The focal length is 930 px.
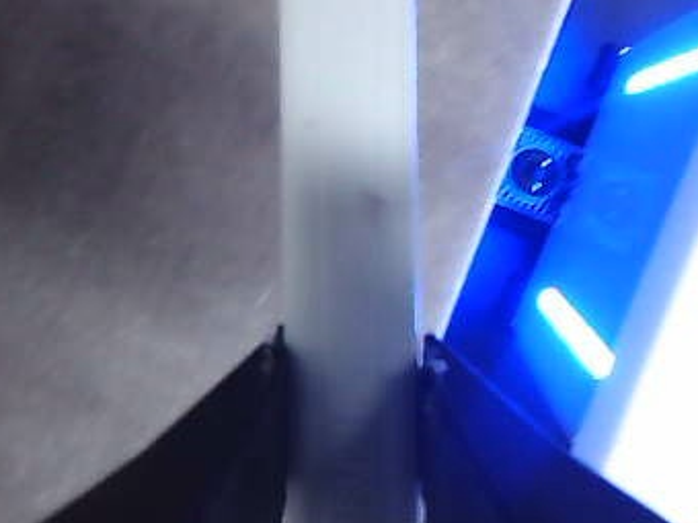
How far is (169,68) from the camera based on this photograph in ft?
0.72

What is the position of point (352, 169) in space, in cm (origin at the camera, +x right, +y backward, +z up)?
(0.0, -11.4, 1.1)

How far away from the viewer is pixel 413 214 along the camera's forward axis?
0.12 metres

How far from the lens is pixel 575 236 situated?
85.1 cm

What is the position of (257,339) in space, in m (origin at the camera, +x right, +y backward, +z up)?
(-0.022, -0.230, -0.019)

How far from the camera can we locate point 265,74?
8.70 inches

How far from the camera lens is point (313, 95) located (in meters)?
0.11

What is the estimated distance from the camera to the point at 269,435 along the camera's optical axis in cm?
11.4

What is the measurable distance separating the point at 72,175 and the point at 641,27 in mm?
823

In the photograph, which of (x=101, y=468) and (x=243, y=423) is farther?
(x=101, y=468)

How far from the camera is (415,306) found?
0.385 ft

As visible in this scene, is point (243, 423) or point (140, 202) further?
point (140, 202)

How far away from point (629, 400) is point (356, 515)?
0.14 metres

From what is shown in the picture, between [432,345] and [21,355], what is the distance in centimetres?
13.3

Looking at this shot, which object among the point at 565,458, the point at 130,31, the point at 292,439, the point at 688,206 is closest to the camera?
the point at 565,458

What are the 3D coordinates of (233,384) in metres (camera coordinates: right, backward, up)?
(-0.014, -0.115, -0.015)

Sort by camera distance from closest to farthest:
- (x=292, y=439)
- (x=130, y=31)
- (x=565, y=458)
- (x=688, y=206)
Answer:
(x=565, y=458)
(x=292, y=439)
(x=130, y=31)
(x=688, y=206)

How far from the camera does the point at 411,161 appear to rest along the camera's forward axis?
0.12 metres

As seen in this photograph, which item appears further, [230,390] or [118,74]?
[118,74]

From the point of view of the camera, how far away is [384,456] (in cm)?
11.9

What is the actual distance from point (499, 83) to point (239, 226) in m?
0.07

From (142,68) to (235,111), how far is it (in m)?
0.02
